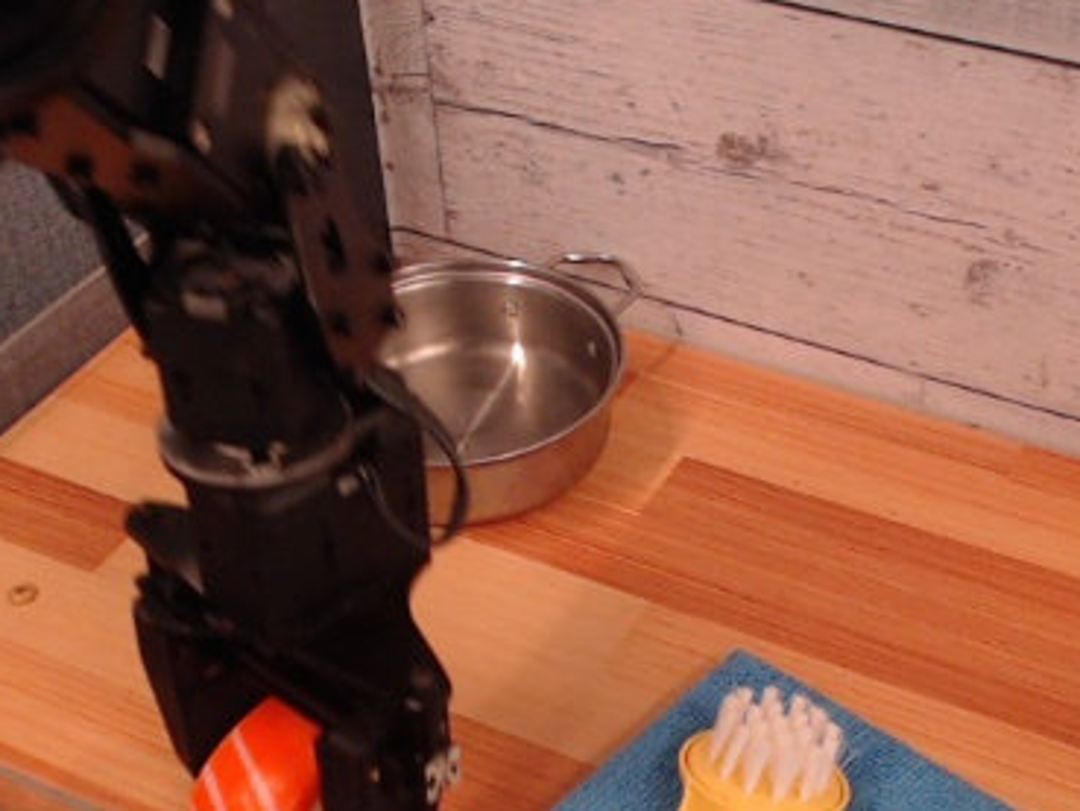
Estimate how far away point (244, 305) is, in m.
0.341
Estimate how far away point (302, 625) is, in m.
0.390
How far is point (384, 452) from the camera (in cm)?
38.6
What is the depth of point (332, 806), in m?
0.401
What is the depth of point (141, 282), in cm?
35.4
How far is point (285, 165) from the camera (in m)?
0.318
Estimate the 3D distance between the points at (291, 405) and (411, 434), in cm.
4.0
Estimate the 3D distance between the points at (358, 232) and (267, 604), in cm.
8.2
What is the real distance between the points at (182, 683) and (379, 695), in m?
0.076
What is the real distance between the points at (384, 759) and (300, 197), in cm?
12.6
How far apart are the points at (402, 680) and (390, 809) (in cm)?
5.0
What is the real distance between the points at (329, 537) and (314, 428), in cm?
2.7
